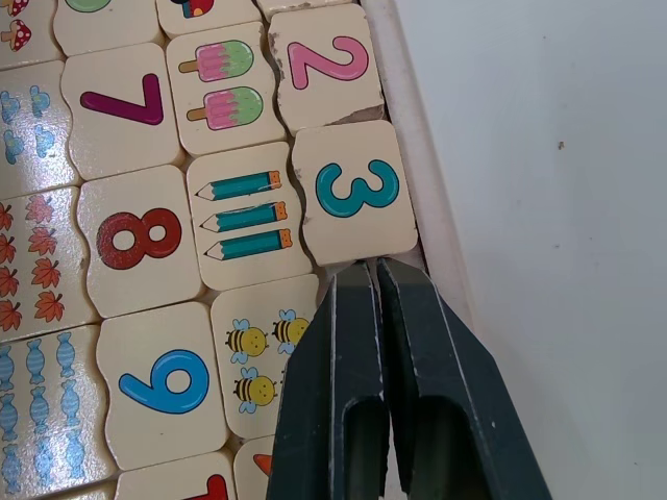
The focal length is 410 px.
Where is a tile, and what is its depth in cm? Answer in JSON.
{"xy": [136, 224], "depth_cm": 10.2}
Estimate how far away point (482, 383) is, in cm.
6.2
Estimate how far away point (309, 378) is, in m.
0.06
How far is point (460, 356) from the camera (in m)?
0.07
